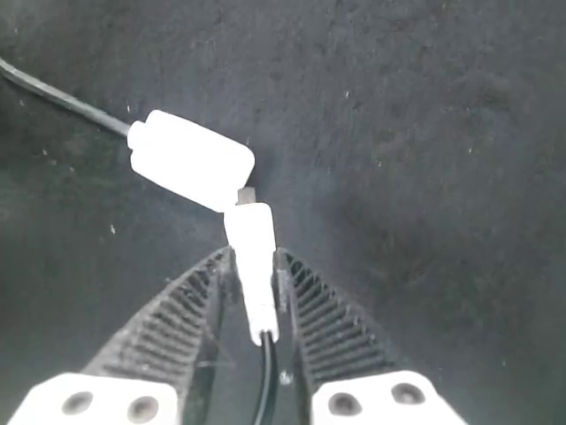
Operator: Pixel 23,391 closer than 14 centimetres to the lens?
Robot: nope
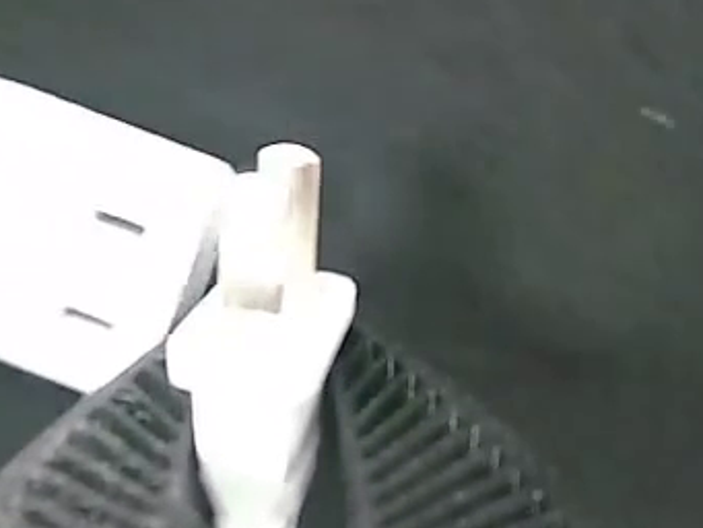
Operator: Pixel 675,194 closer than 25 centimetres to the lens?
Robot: yep
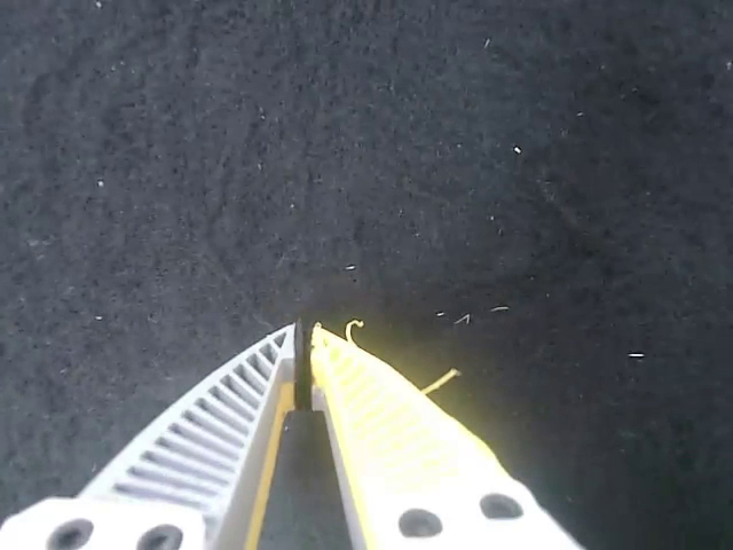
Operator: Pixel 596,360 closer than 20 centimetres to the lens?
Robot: yep
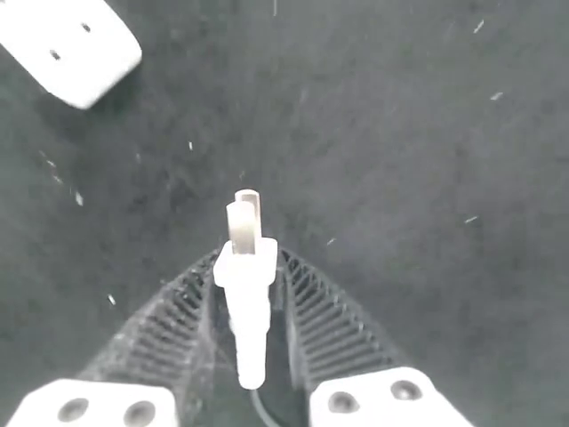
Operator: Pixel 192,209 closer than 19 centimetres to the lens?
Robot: yep
